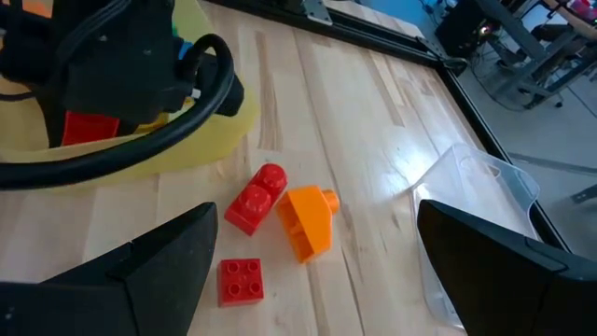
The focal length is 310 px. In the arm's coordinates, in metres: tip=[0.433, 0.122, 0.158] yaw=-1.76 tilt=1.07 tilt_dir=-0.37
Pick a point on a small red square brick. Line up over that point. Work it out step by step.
Small red square brick: at (242, 279)
Going straight down, the gripper lands at: (239, 321)
Gap right in the image ≈ -0.005 m
Gap up in the image ≈ 0.026 m
Image right, in the arm's axes = (cos(yaw), sin(yaw)) = (cos(-1.76), sin(-1.76)) = (-0.188, -0.982)
Image up, in the arm's axes = (-sin(yaw), cos(yaw)) = (0.982, -0.188)
Move = gap right · image right + gap up · image up = -0.005 · (-0.188, -0.982) + 0.026 · (0.982, -0.188) = (0.026, 0.000) m
Goal = tip + move = (0.433, 0.122) + (0.026, 0.000) = (0.459, 0.122) m
Length of the move = √(0.026² + 0.000²) = 0.026 m
Lined up already (within 0.02 m)? 0.026 ≥ 0.02, so no
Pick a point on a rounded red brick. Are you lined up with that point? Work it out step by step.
Rounded red brick: at (256, 198)
Going straight down, the gripper lands at: (239, 321)
Gap right in the image ≈ -0.005 m (as if seen from straight overhead; perspective puts the point's pixel right of the landing spot)
Gap up in the image ≈ 0.088 m
Image right, in the arm's axes = (cos(yaw), sin(yaw)) = (cos(-1.76), sin(-1.76)) = (-0.188, -0.982)
Image up, in the arm's axes = (-sin(yaw), cos(yaw)) = (0.982, -0.188)
Move = gap right · image right + gap up · image up = -0.005 · (-0.188, -0.982) + 0.088 · (0.982, -0.188) = (0.087, -0.012) m
Goal = tip + move = (0.433, 0.122) + (0.087, -0.012) = (0.520, 0.110) m
Length of the move = √(0.087² + (-0.012)²) = 0.088 m
Lined up (within 0.02 m)? 0.088 ≥ 0.02, so no
